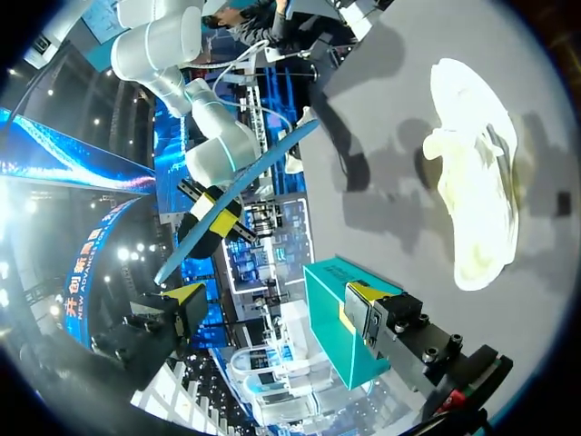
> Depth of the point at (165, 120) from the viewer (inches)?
83.1
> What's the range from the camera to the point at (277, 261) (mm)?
6076
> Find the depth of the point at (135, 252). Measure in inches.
167.4
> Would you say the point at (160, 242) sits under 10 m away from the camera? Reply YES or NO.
YES
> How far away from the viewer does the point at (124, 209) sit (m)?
3.945
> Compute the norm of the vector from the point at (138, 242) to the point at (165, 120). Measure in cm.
404.3
